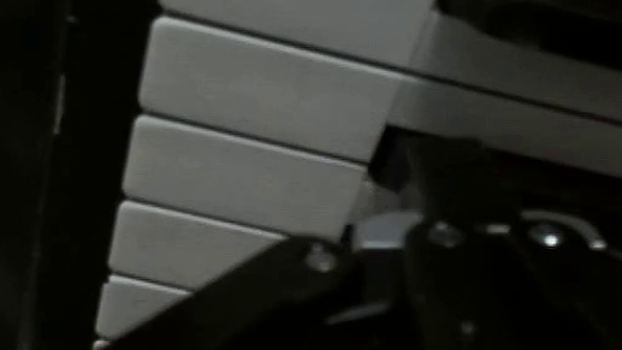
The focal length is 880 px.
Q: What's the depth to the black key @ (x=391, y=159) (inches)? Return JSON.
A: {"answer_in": 6.9}
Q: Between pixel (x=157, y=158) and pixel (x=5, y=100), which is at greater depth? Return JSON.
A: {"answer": "pixel (x=5, y=100)"}
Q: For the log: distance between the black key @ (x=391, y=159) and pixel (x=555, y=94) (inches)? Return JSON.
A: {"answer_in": 1.3}
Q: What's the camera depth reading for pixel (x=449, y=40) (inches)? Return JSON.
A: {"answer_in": 6.3}
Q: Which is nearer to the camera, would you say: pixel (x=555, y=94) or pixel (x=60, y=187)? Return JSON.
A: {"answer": "pixel (x=555, y=94)"}
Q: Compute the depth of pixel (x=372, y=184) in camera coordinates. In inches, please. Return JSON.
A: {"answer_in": 7.1}
